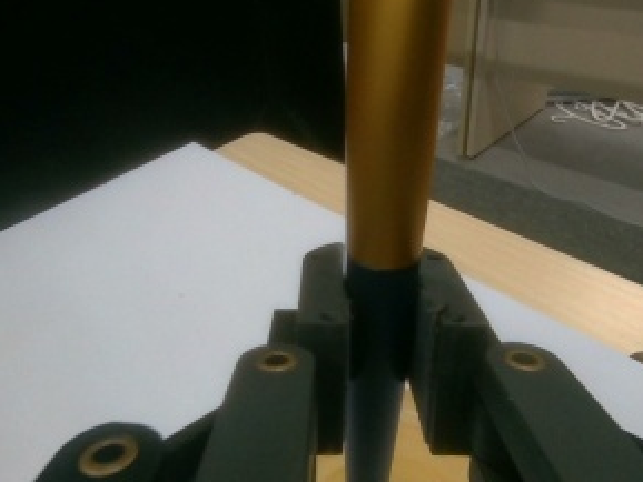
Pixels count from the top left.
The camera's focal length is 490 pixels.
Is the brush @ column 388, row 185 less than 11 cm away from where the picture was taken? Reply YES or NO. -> YES
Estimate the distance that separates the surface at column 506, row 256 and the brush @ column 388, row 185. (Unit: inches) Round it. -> Around 15 in.
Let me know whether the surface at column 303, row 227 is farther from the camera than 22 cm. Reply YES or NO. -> YES
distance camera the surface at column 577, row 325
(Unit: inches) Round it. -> I'd say 14 in.
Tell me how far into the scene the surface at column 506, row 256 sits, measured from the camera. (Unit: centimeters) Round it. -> 43 cm from the camera.
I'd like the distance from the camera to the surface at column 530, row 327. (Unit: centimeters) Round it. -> The camera is 34 cm from the surface at column 530, row 327.
